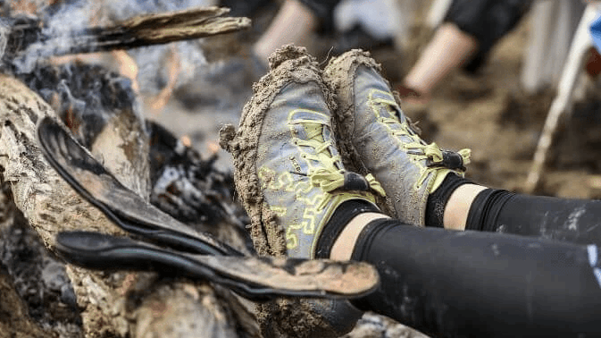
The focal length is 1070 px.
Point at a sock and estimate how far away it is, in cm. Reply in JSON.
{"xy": [340, 223], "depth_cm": 90.8}
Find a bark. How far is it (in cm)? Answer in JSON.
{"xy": [8, 313], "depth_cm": 106.0}
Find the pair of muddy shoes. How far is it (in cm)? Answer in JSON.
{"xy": [316, 172], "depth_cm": 93.5}
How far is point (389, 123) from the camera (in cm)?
104.5
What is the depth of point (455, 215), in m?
0.976
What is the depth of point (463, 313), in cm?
77.8
